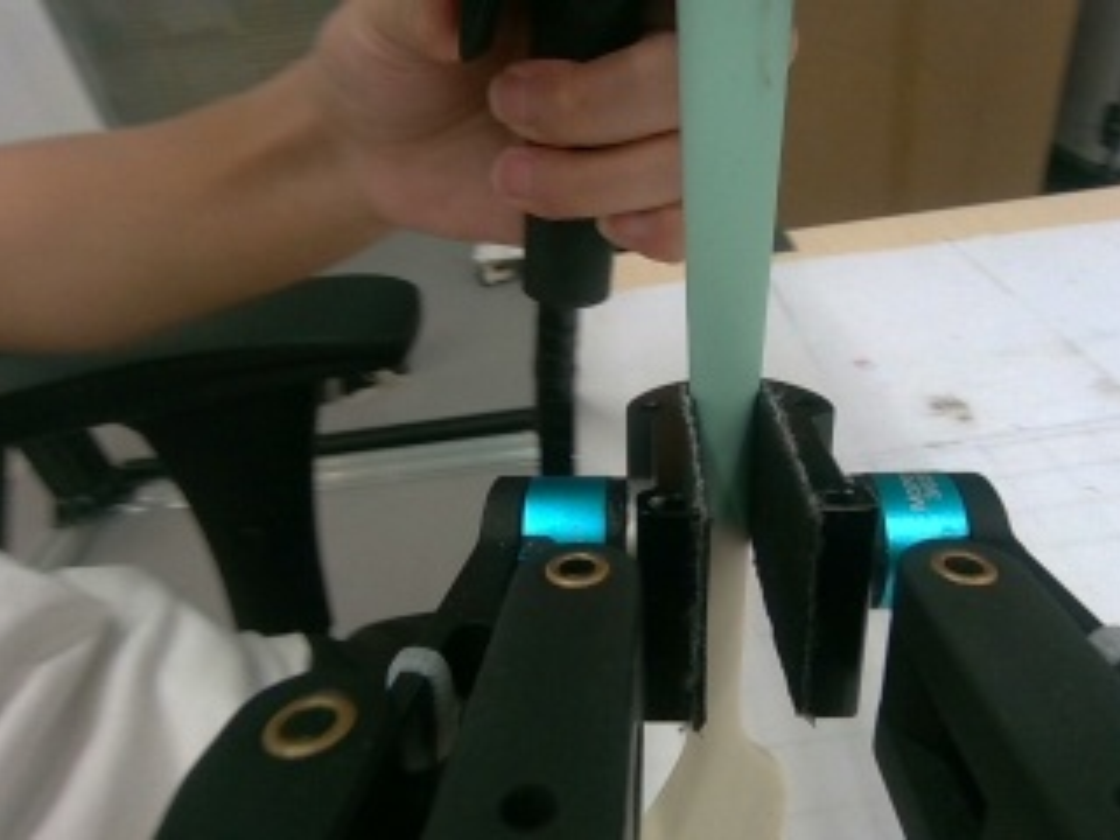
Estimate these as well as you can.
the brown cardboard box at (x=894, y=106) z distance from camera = 175 cm
